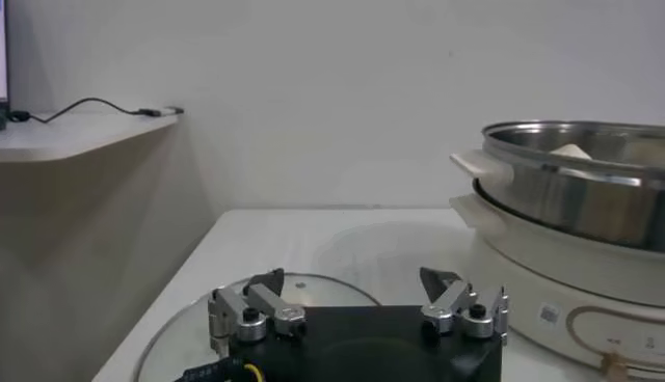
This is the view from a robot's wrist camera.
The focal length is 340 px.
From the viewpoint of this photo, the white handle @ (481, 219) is 39 centimetres away.
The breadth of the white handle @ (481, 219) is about 3 centimetres.
